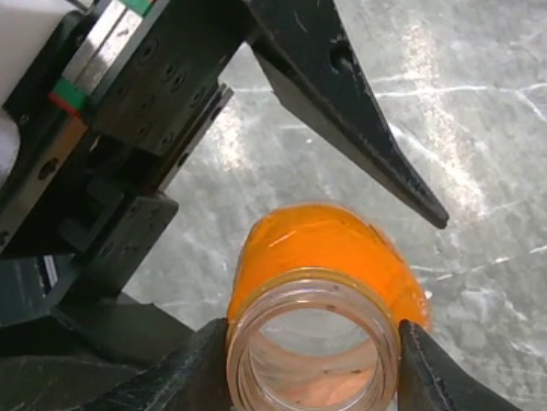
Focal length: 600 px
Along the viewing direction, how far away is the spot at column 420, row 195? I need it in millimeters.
192 mm

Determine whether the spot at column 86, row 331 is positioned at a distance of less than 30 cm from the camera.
yes

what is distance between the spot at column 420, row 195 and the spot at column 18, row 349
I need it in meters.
0.124 m

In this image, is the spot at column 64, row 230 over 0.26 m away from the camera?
no

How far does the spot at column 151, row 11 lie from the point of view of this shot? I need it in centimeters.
13.2 cm

